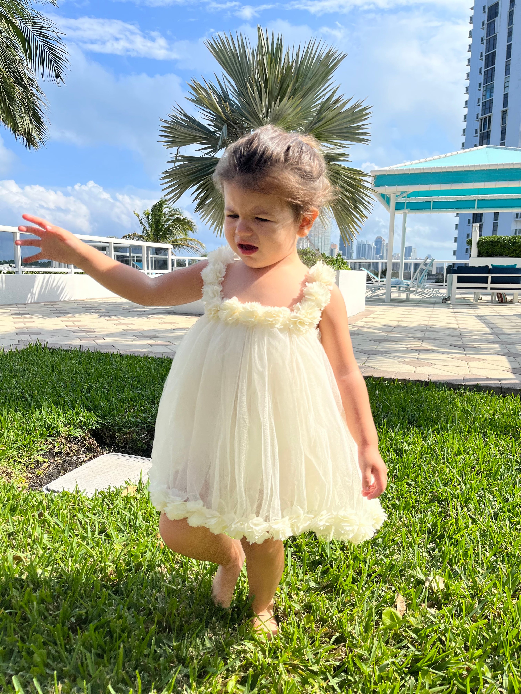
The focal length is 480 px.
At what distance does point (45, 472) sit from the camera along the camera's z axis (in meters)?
2.28

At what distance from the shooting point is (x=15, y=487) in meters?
1.94

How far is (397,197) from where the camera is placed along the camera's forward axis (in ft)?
46.8

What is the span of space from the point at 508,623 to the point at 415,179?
1213 centimetres

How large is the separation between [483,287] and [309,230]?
1264 cm

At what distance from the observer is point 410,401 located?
310 cm

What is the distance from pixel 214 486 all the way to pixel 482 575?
93 centimetres

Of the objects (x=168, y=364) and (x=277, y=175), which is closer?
(x=277, y=175)

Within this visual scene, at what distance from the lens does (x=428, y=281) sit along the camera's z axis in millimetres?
23828

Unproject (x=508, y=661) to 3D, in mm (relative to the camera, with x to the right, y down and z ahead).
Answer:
(589, 748, 1134)

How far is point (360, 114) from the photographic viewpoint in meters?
8.02

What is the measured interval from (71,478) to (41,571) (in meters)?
0.78

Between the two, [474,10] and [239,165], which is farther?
[474,10]

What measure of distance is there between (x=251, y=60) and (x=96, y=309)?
18.7 feet

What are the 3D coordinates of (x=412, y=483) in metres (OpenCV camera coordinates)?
(0.64, 0.58, 2.01)

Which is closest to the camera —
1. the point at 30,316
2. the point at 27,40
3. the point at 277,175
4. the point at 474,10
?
the point at 277,175

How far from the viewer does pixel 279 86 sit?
25.7 feet

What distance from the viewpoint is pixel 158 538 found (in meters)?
1.69

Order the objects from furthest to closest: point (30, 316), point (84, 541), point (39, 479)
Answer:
1. point (30, 316)
2. point (39, 479)
3. point (84, 541)

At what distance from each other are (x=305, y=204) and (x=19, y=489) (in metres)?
1.71

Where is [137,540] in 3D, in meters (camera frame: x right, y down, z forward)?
(-0.42, 0.66, 1.63)

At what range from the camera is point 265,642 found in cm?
124

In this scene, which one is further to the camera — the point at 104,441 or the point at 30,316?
the point at 30,316
